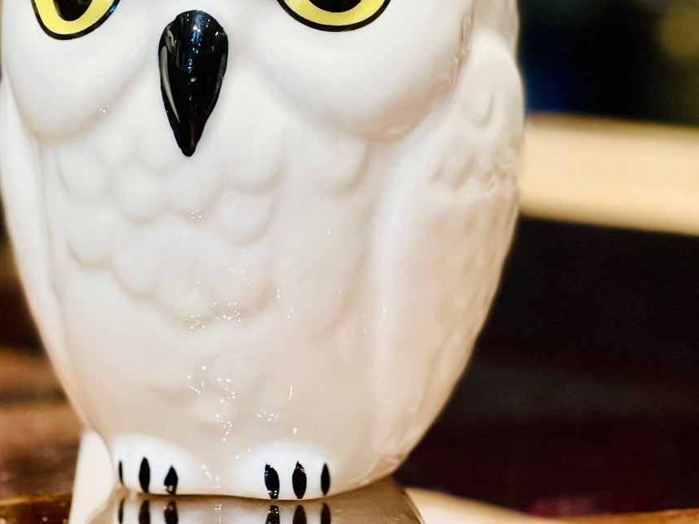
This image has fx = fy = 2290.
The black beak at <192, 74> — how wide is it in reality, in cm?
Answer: 1.0 cm
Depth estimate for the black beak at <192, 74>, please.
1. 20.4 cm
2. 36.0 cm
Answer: 2
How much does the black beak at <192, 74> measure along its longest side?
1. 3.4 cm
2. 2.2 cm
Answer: 2
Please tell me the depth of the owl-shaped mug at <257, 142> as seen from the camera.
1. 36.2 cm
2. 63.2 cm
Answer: 1
